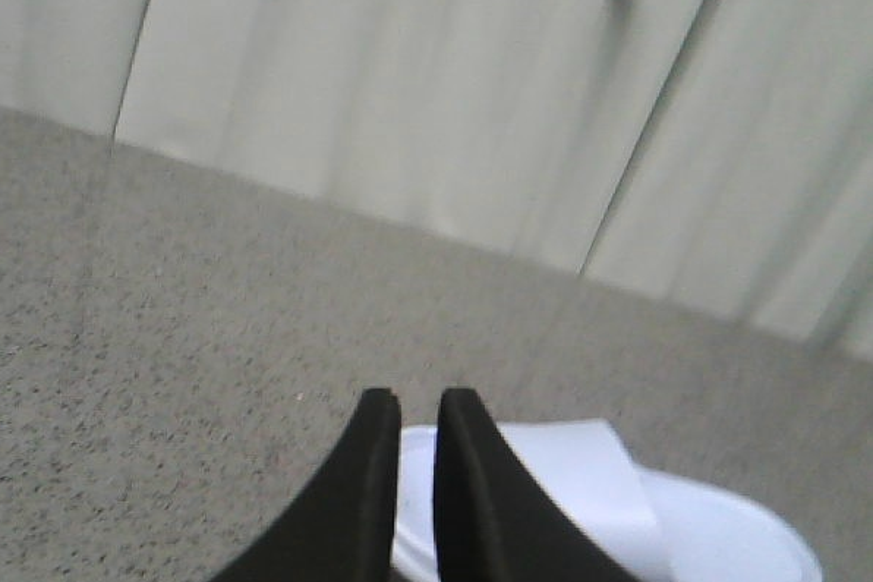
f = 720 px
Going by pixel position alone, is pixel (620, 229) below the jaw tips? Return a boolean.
False.

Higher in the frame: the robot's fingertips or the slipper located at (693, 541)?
In the frame, the robot's fingertips appear higher than the slipper located at (693, 541).

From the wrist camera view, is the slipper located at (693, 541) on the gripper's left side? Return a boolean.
False

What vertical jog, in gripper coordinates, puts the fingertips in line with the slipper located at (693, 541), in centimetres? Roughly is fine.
It's 19cm down in the gripper's frame.

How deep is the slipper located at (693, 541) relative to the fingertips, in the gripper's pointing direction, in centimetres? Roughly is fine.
Looks like 18cm.

